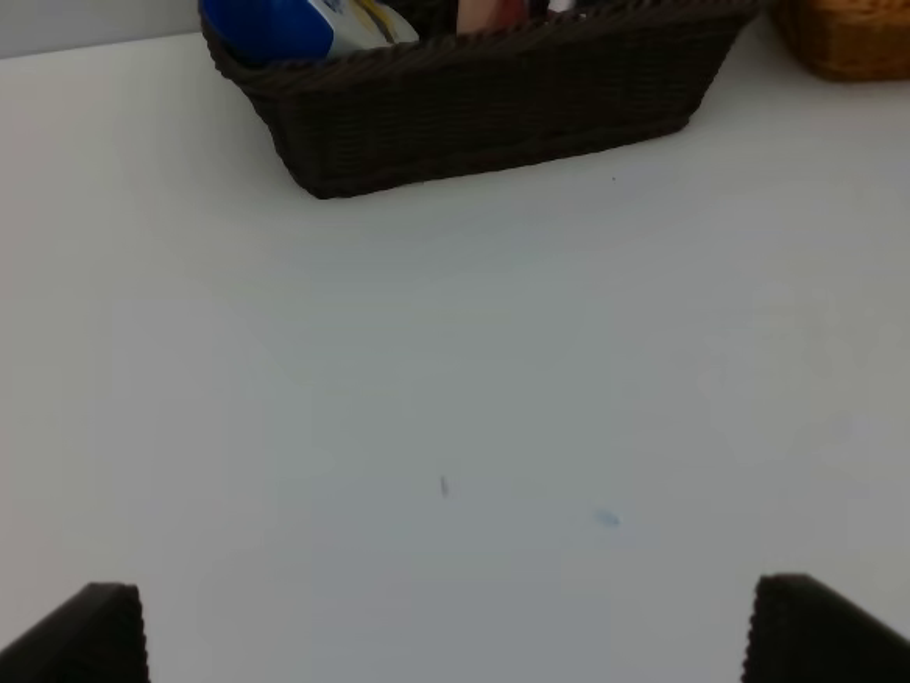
### Tell me how the hand must move, in its own frame, to be at the brown basket @ (x=610, y=77).
Right by 9.8 centimetres, up by 2.7 centimetres, forward by 41.7 centimetres.

